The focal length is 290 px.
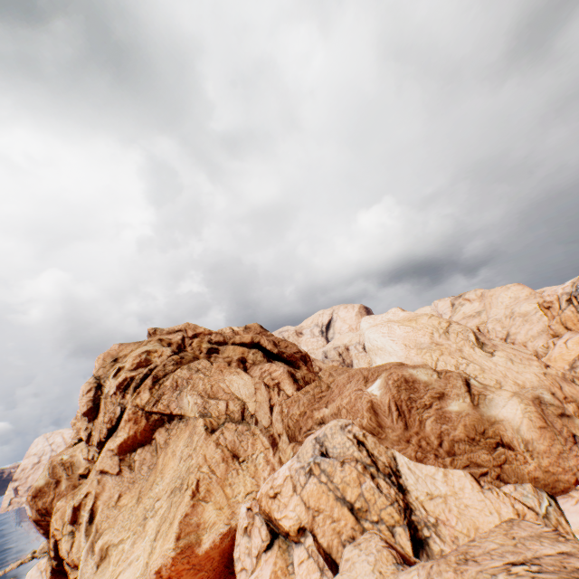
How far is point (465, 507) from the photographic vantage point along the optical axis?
789 inches

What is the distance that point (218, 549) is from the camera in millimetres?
22156

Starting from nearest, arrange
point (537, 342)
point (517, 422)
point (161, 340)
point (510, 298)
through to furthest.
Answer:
point (517, 422) → point (161, 340) → point (537, 342) → point (510, 298)

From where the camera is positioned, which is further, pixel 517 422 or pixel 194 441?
pixel 194 441

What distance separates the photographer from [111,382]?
3122cm

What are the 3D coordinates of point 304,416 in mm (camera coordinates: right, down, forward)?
(1549, 13192, 30047)

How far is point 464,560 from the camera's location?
5.29m

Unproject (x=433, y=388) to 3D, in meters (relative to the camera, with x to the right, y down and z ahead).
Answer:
(12.71, 8.73, 25.50)

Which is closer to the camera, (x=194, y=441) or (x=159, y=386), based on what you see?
(x=194, y=441)

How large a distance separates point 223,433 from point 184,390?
6.75m

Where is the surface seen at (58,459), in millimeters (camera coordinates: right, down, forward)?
(-29642, 21753, 37125)

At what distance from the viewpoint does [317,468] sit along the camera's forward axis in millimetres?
21797

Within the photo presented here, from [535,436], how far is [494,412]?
110 inches

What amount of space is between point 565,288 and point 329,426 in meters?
52.4

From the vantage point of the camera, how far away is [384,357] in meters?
36.6

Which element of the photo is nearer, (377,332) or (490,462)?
(490,462)

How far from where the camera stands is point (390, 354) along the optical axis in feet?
119

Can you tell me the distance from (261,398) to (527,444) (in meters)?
24.1

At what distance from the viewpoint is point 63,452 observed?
123ft

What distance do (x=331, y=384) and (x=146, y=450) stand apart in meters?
19.8

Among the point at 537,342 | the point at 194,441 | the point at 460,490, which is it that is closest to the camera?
the point at 460,490

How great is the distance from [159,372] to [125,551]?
595 inches

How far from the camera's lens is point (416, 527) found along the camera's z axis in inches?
758
